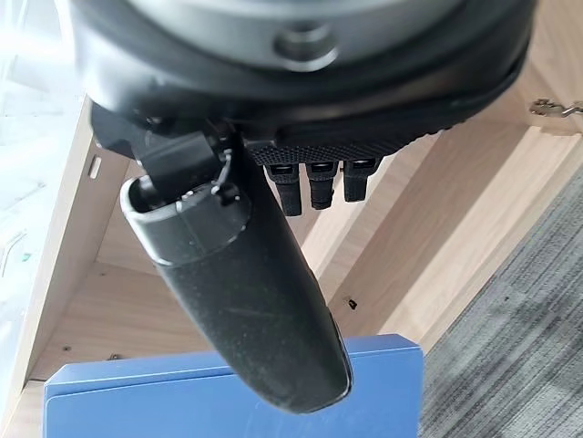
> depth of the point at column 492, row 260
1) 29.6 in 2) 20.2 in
2
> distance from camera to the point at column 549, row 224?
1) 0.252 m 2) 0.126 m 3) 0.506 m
3
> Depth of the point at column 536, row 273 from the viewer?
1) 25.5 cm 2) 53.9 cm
2
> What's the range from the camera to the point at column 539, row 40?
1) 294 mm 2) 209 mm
1
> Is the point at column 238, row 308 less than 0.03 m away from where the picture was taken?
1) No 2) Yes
1
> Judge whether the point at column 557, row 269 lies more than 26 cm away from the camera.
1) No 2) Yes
2
